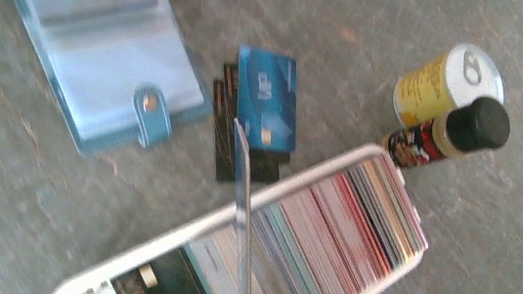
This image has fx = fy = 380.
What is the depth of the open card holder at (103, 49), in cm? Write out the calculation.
Real span ≈ 10.3 cm
Opposite edges: (40, 62), (170, 7)
Span in the image = sqrt((170 - 40)^2 + (62 - 7)^2) = 141 px
Depth = focal length * real span / span in the image = 380 * 10.3 / 141 = 27.8 cm
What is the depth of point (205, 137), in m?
0.300
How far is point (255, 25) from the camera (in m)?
0.332
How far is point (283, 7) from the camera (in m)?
0.346
